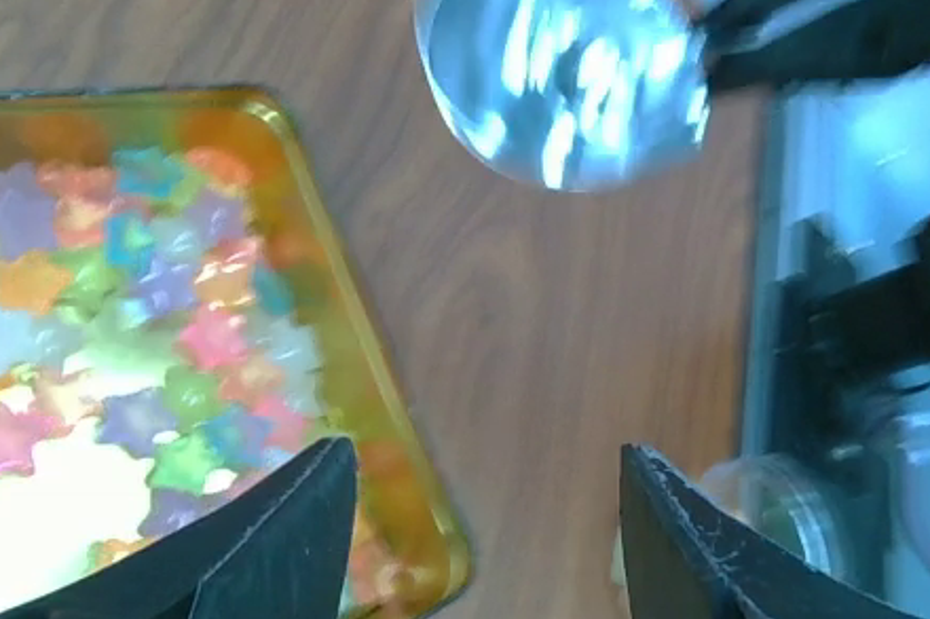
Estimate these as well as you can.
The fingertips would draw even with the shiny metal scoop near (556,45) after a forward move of 11.6 centimeters.
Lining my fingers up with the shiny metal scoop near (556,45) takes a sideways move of 1.6 centimeters right.
